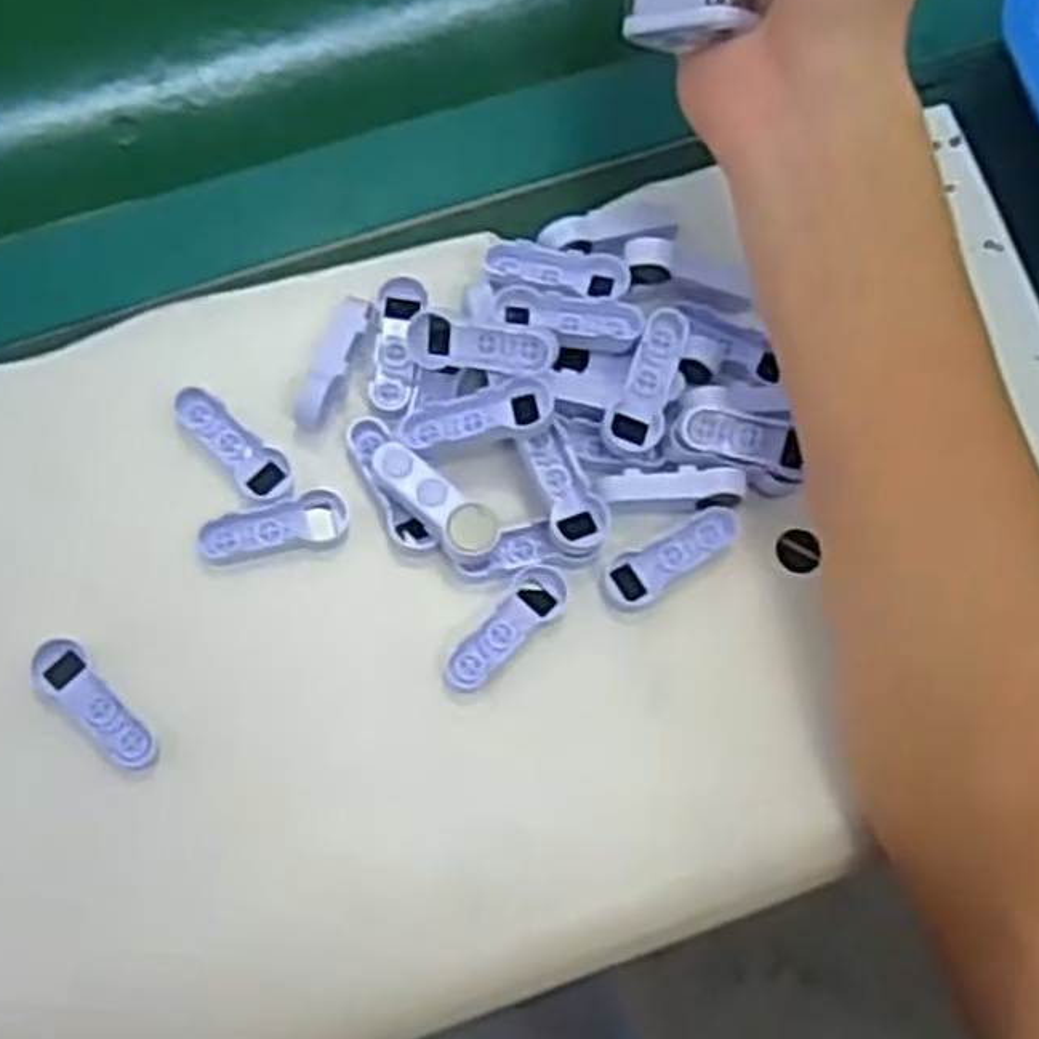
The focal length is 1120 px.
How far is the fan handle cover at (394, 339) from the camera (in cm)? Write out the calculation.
Edge pixels: (407, 277), (390, 418)
Real size ≈ 4.8 cm
Size in the image = √((407 − 390)² + (418 − 277)²) = 142 px
Depth = focal length × real size / size in the image = 1120 × 4.8 / 142 = 37.9 cm
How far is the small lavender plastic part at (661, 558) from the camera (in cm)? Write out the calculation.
Edge pixels: (604, 596), (738, 521)
Real size ≈ 5.1 cm
Size in the image = √((738 − 604)² + (596 − 521)²) = 154 px
Depth = focal length × real size / size in the image = 1120 × 5.1 / 154 = 37.1 cm
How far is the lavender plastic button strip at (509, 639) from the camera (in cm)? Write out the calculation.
Edge pixels: (446, 689), (562, 574)
Real size ≈ 5.3 cm
Size in the image = √((562 − 446)² + (689 − 574)²) = 163 px
Depth = focal length × real size / size in the image = 1120 × 5.3 / 163 = 36.4 cm
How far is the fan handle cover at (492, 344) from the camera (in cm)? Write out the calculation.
Edge pixels: (409, 335), (554, 362)
Real size ≈ 4.9 cm
Size in the image = √((554 − 409)² + (362 − 335)²) = 147 px
Depth = focal length × real size / size in the image = 1120 × 4.9 / 147 = 37.3 cm
